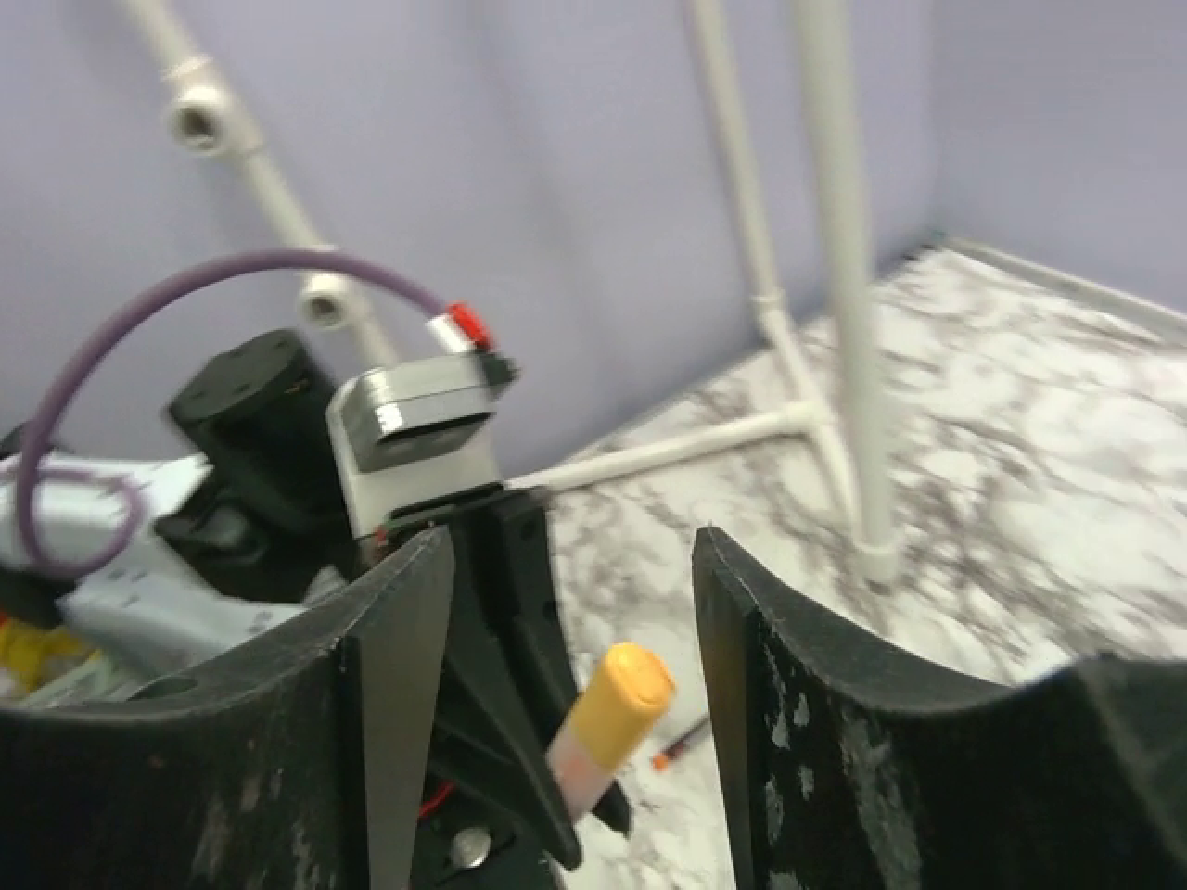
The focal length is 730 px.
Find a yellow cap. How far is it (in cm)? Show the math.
Location: (627, 694)
Endpoints: (588, 685), (651, 727)
Span in pixels = sqrt((651 - 588)^2 + (727 - 685)^2) = 76 px
Physical span: about 2.1 cm
Depth = focal length * physical span / span in pixels = 730 * 2.1 / 76 = 20.2 cm
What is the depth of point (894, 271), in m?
0.870
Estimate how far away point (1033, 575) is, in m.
0.546
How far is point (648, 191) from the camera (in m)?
0.726
